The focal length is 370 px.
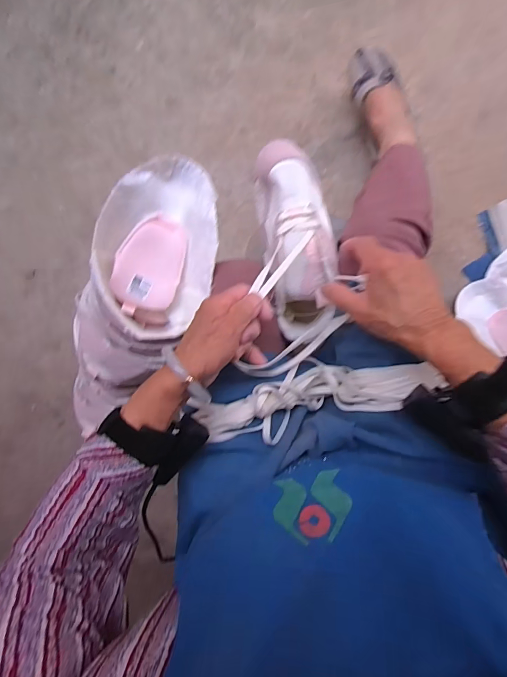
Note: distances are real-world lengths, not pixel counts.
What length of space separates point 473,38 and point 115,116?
2.584 feet

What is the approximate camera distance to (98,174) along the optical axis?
0.864 metres

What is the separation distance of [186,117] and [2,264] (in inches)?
22.78

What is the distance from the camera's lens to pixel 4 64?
92.5 cm

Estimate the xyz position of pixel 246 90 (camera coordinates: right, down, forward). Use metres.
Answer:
(-0.015, -0.548, 0.812)

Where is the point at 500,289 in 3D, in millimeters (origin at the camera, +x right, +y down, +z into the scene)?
(462, -91, 686)

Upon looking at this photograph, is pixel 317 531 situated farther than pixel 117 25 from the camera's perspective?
No

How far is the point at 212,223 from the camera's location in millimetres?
447

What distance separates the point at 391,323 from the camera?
328 mm

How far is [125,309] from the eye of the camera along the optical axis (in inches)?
17.98

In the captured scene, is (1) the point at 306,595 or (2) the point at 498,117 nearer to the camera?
(1) the point at 306,595

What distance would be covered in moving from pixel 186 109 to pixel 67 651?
939 millimetres

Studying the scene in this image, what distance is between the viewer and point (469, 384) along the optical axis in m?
0.297

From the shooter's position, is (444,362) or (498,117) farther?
(498,117)

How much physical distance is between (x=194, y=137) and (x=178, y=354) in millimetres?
689

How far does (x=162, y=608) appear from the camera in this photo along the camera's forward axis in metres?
0.284

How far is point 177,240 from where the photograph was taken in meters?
0.465

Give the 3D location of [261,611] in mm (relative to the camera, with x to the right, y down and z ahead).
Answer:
(6, 184, 247)

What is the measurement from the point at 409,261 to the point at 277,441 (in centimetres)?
23.7

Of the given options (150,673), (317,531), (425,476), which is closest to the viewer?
(150,673)

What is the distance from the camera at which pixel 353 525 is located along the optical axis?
291 mm

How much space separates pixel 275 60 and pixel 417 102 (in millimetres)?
318

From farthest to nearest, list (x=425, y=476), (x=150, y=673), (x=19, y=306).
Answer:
1. (x=19, y=306)
2. (x=425, y=476)
3. (x=150, y=673)
